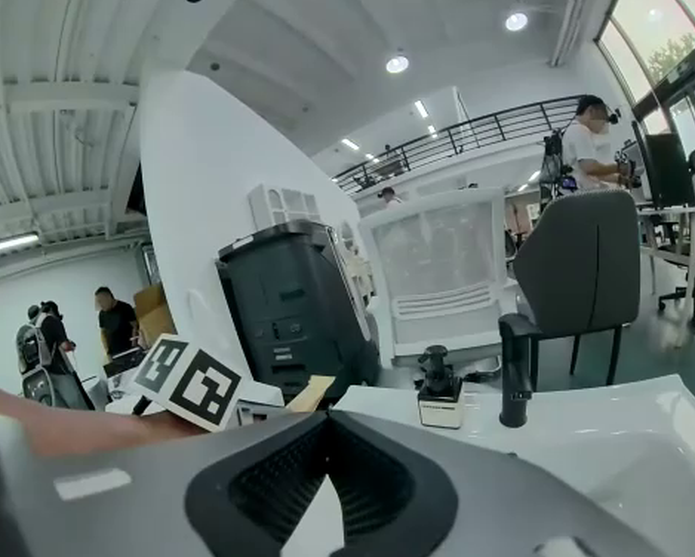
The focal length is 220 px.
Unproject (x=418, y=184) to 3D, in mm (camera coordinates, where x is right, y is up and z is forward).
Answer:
(1628, 2157, 4913)

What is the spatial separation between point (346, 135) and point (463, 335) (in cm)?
607.5

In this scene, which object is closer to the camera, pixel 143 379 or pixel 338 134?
pixel 143 379

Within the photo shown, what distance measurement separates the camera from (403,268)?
71.7cm

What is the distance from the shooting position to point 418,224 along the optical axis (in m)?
0.633

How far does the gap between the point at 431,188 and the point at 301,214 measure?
358.4 cm

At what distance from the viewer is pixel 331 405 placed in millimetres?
942

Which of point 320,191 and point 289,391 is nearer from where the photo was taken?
point 289,391

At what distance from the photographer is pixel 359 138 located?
218.52 inches

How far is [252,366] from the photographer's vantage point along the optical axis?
1.078m

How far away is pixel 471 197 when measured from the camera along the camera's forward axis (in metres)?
0.561

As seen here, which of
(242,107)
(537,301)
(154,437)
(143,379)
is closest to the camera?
(154,437)

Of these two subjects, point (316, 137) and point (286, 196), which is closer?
point (286, 196)

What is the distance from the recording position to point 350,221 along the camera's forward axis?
13.549 ft

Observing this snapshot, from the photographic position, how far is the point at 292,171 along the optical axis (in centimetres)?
305.5

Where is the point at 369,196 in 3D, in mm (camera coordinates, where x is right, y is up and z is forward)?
(558, 2029, 5424)

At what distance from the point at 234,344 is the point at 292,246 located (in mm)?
591

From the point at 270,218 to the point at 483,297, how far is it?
2.184m

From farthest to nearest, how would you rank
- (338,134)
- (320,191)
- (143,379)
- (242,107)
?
(338,134) > (320,191) > (242,107) > (143,379)

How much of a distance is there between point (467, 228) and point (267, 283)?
33.00 inches

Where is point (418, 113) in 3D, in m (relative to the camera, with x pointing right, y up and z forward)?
(1.790, 4.091, 4.869)

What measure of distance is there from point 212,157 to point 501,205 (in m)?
2.481

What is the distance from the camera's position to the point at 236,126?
229.5 cm
